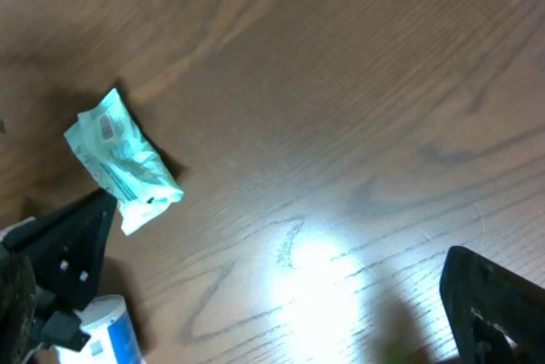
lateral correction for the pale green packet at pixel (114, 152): Left by 117 mm.
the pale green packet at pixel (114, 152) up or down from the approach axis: Down.
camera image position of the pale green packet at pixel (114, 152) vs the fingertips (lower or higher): Higher.
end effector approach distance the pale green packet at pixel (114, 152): 284 mm.
